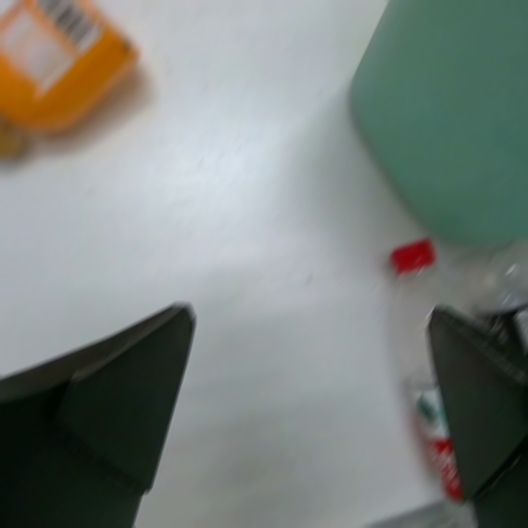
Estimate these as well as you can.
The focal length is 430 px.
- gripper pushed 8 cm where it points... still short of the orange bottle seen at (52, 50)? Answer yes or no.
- Yes.
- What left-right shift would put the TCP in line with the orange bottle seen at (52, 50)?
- Maybe 15.3 cm to the left.
